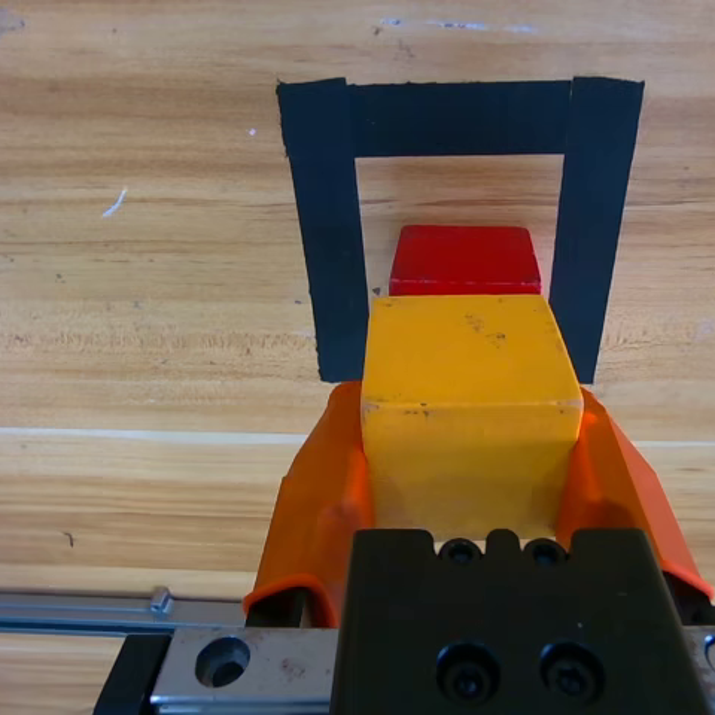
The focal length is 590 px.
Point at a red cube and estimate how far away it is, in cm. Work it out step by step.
Position in the image: (466, 261)
Edge pixels: (395, 260), (535, 260)
Apparent span = 535 - 395 = 140 px
Actual span ≈ 3.9 cm
Distance from the camera = focal length * actual span / apparent span = 590 * 3.9 / 140 = 16.4 cm
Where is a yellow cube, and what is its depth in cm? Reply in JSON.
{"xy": [469, 395], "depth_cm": 11.9}
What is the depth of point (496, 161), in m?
0.174
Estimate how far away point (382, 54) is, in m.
0.159
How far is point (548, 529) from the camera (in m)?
0.138
